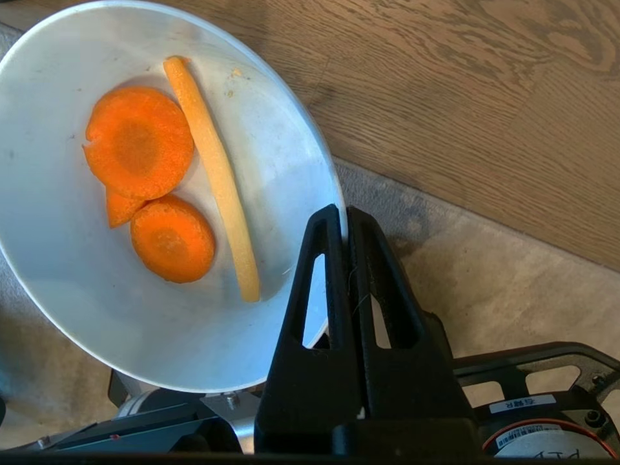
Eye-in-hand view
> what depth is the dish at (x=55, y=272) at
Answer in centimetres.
15.0 centimetres
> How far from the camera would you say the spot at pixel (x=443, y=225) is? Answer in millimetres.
778 millimetres
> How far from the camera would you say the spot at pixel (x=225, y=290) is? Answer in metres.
0.172 metres
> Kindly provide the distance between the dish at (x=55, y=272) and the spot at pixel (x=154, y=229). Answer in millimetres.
37 millimetres
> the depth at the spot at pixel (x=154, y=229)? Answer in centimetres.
16.5 centimetres
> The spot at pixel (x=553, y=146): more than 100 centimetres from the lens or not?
No
